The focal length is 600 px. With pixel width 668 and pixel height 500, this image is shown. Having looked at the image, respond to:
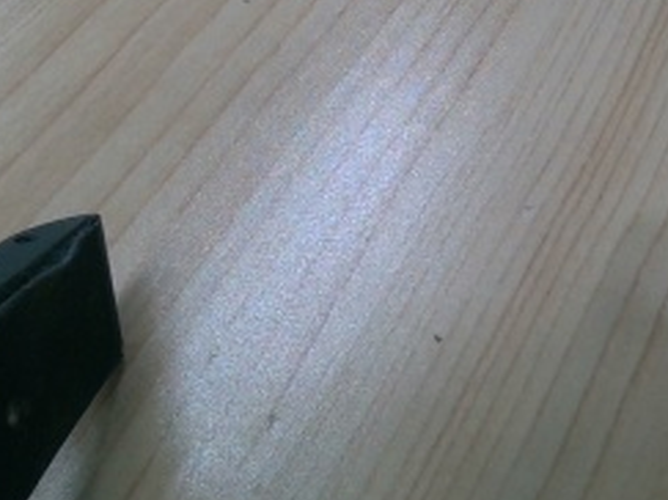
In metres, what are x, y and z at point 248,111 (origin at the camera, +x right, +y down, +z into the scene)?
(-0.016, -0.026, 0.113)

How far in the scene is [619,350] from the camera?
0.093m

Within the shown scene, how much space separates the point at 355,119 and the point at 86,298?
0.058 meters

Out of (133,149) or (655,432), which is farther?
(133,149)

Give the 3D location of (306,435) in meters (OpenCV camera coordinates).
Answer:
(-0.004, 0.028, 0.090)

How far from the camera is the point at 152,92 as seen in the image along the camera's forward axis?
0.378ft

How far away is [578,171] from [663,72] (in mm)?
30

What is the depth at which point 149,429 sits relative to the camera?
92 mm

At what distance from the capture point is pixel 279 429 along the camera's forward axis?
9.1 cm

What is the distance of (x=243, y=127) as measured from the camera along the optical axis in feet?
0.366

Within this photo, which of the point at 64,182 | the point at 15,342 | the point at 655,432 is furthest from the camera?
the point at 64,182

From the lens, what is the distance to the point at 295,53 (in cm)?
11.8

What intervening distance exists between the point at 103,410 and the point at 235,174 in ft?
0.146

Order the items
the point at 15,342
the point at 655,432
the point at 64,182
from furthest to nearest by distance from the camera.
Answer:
1. the point at 64,182
2. the point at 655,432
3. the point at 15,342

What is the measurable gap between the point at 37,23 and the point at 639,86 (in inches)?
4.75

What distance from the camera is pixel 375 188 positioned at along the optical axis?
10.6 cm

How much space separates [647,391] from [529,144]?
0.047m

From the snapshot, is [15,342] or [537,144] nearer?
[15,342]

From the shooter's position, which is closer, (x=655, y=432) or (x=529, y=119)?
(x=655, y=432)

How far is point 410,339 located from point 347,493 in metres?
0.025

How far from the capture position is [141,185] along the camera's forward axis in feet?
0.353

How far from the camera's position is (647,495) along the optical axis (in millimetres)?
85

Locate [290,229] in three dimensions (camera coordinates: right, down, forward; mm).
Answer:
(-7, -4, 103)
